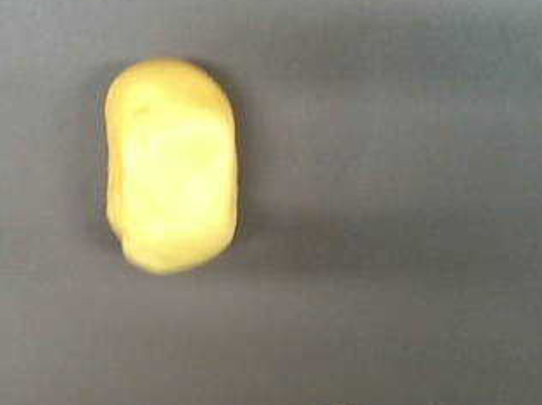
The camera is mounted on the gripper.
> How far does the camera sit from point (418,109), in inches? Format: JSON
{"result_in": 12.1}
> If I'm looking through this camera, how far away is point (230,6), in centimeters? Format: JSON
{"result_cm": 28.8}
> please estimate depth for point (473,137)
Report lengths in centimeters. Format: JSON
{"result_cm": 31.2}
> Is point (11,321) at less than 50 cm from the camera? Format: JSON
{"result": true}
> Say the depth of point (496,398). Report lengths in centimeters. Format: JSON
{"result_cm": 34.8}
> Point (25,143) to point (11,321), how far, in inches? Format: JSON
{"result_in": 3.5}
